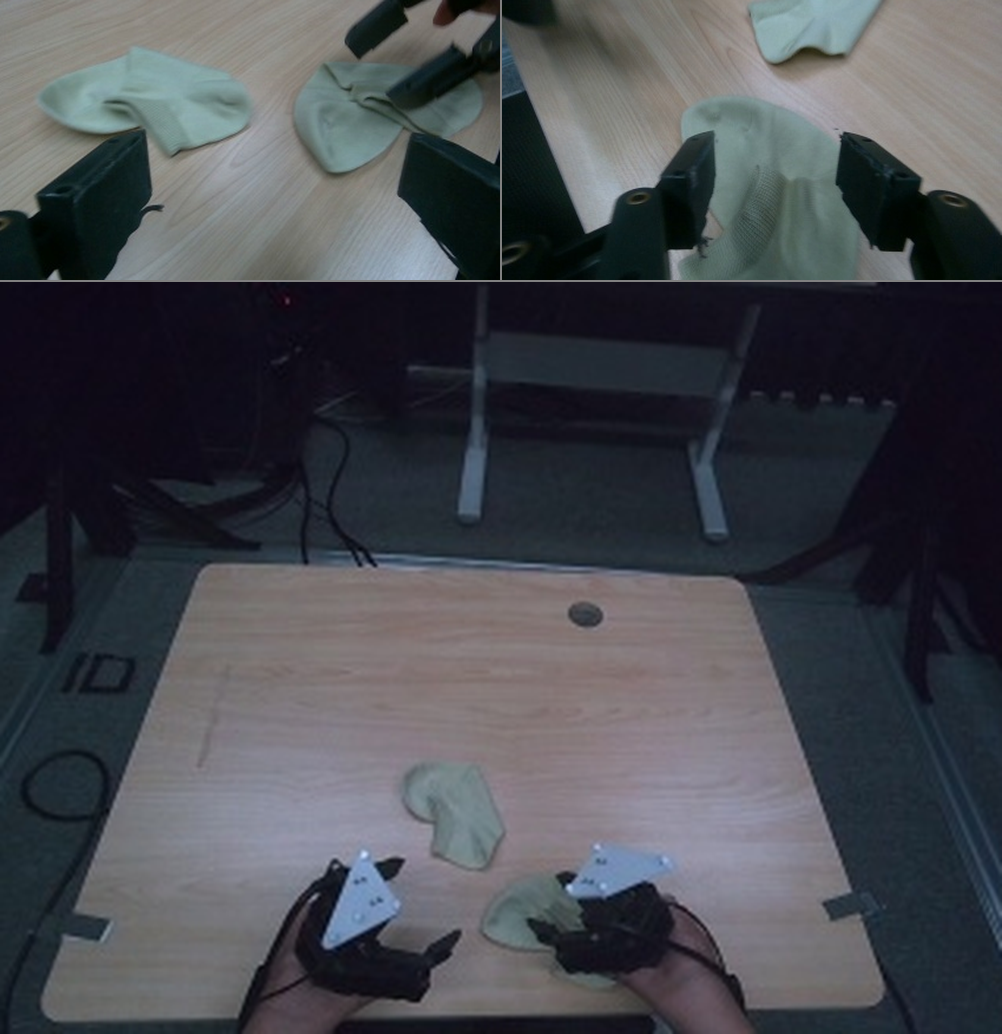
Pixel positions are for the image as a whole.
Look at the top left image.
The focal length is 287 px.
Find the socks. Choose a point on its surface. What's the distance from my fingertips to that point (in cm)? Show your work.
Where the fingertips would meet: at (272, 154), depth ≈ 11.4 cm
Socks: at (148, 99), depth ≈ 19.4 cm
Forward = object depth - fingertip depth = 19.4 - 11.4 = 8.0 cm
Right of the fingertips ≈ -7.8 cm
Down from the fingertips ≈ -3.2 cm
Total distance = √(forward² + right² + down²) = √(8.0² + (-7.8)² + (-3.2)²) = 11.6 cm
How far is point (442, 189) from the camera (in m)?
0.07
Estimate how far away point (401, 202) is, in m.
0.16
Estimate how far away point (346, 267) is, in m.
0.14
